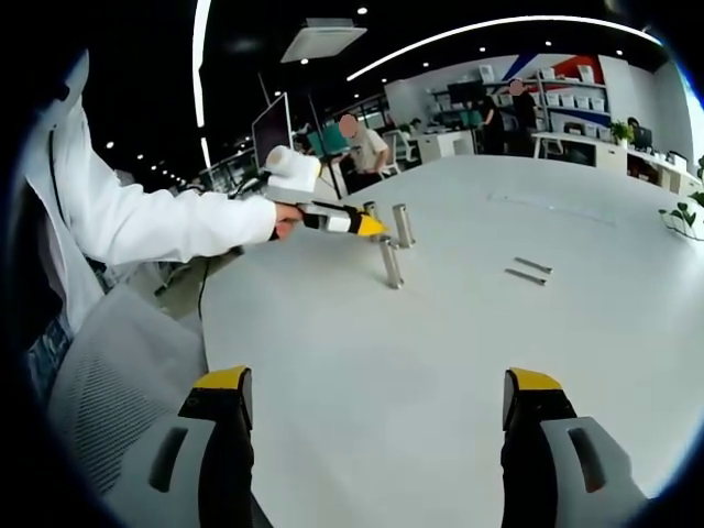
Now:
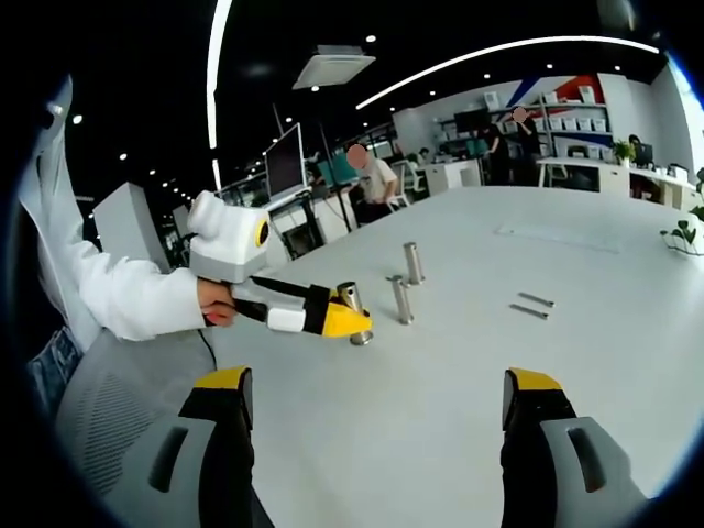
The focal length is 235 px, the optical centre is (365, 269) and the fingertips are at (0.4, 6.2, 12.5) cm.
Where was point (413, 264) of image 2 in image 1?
[402, 227]
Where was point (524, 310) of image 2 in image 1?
[520, 275]
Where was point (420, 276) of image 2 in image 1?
[411, 239]
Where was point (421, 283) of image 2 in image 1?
[412, 246]
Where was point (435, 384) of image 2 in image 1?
[427, 352]
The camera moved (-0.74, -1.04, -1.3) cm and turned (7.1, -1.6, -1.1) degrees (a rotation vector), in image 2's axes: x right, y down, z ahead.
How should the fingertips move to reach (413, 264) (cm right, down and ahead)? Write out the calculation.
Match in image 1: (402, 227)
Lens distortion: small
Without the rotation = (402, 227) rotated by (-7.1, 1.6, 1.1) degrees = (409, 257)
Parallax in y = 257 - 264 = -7 px, too small to triangulate
Estimated depth ≈ 34.6 cm
Right of the camera = (x - centre x) × depth / focal length = (413 - 365) × 34.6 / 235 = 7.1 cm
Down from the camera = (y - centre y) × depth / focal length = (264 - 269) × 34.6 / 235 = -0.7 cm
From the fingertips = (right, down, depth) - fingertips = (7.1, -0.7, 34.6) - (0.4, 6.2, 12.5) = (6.7, -6.9, 22.1) cm
Between the fingers? no
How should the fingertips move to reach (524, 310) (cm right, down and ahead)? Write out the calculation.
Match in image 1: (520, 275)
Lens distortion: too large to triangulate
Estimated depth ≈ 22.8 cm
Right of the camera ≈ 18.8 cm
Down from the camera ≈ 4.9 cm
From the fingertips = (right, down, depth) - fingertips = (18.8, 4.9, 22.8) - (0.4, 6.2, 12.5) = (18.4, -1.3, 10.3) cm
Between the fingers? no
